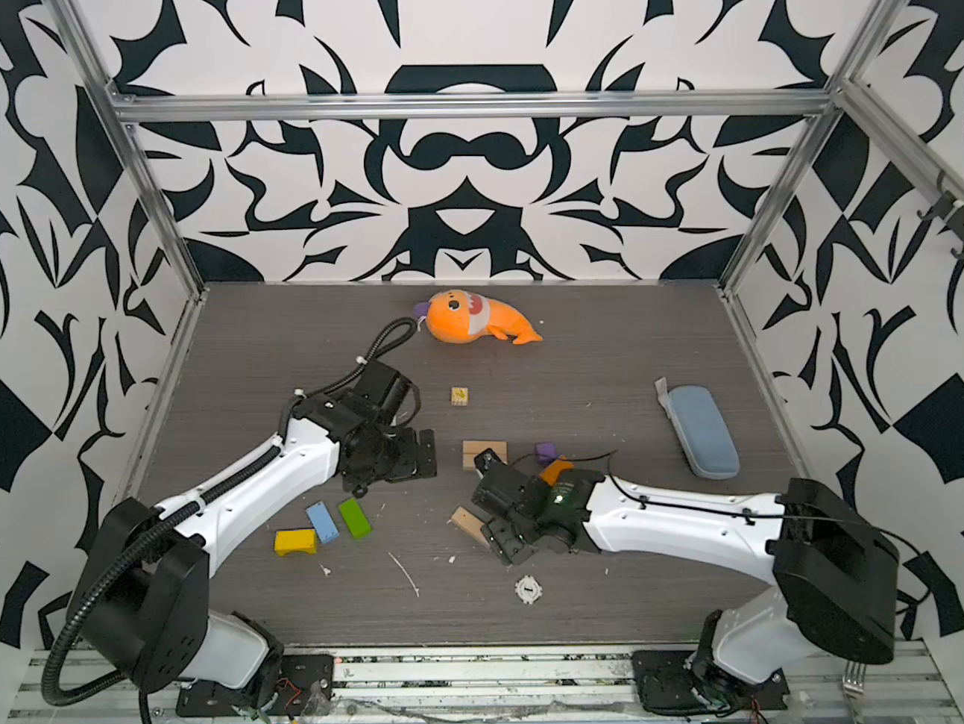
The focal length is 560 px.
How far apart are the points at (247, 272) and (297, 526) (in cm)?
60.9
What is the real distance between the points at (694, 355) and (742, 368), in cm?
9.6
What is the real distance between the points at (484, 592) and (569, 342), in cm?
50.6
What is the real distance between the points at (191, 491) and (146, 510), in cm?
3.6
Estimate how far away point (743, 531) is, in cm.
47.6
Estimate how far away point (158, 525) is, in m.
0.431
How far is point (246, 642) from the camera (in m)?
0.615
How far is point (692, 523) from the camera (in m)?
0.510
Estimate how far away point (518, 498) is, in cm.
65.3
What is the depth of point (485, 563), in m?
0.860
